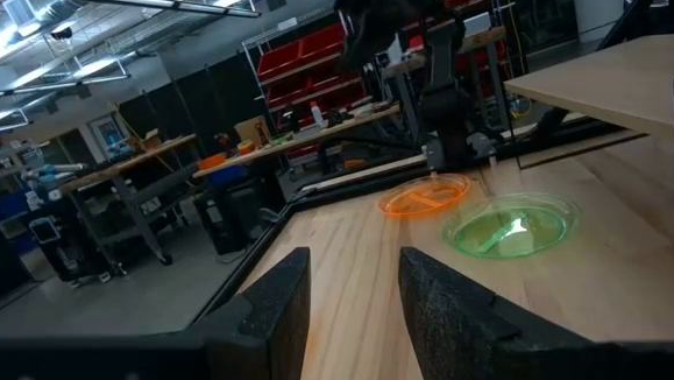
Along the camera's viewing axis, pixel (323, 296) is 0.479 metres out.
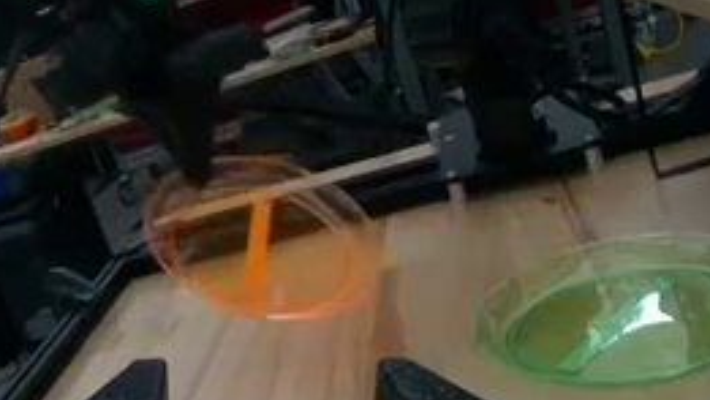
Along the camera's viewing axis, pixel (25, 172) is 3.234 metres out.
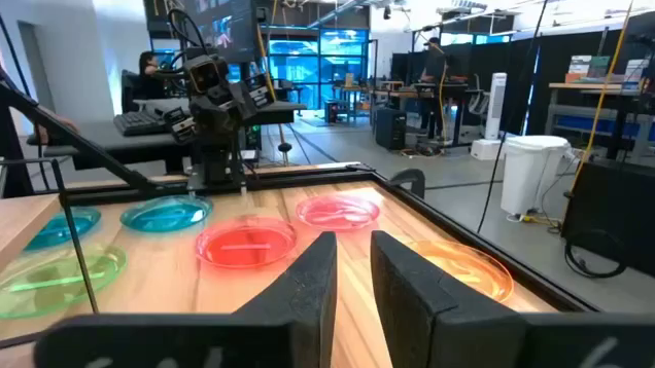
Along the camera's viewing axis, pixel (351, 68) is 5.548 metres out.
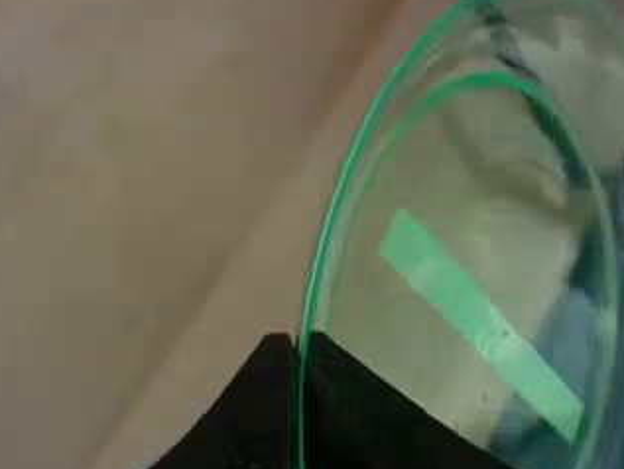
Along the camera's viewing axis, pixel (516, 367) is 0.152 metres out.
